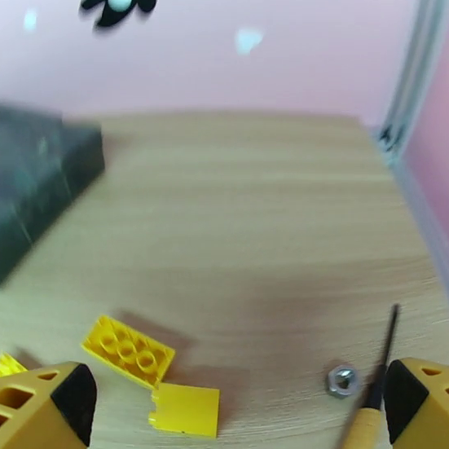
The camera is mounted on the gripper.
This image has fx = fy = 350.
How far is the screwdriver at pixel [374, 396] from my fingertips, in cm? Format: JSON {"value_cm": 17.4}
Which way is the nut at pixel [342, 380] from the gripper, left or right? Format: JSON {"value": "right"}
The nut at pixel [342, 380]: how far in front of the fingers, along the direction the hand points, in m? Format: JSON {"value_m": 0.085}
